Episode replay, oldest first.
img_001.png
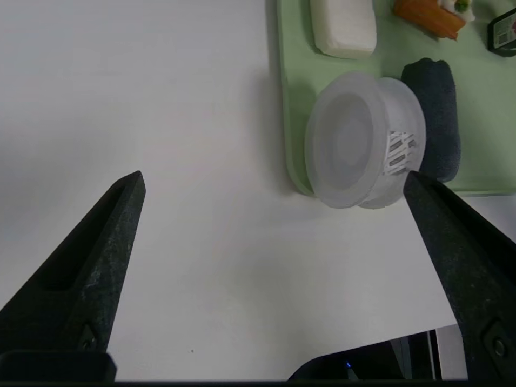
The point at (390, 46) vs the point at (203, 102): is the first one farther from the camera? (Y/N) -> Y
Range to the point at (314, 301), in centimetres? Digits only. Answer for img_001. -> 32.3
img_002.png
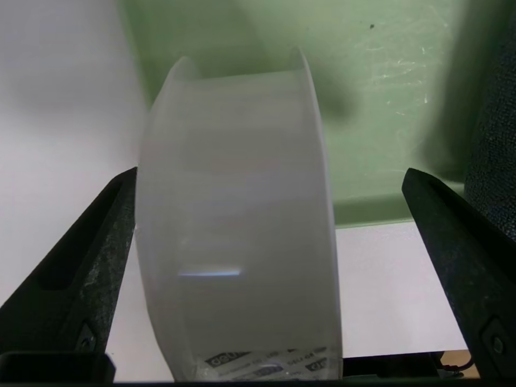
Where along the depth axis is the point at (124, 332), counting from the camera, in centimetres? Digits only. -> 24.2
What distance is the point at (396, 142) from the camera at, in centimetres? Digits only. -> 15.7
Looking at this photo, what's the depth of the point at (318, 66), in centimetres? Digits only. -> 13.7
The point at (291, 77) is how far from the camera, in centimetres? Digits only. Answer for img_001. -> 32.5
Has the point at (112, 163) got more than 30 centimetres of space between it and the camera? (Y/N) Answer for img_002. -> N
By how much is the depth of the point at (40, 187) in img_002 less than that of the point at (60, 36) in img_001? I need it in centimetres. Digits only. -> 8.1
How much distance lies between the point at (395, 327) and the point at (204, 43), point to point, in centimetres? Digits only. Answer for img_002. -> 21.6
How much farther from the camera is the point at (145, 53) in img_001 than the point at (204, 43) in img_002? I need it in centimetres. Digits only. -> 14.5
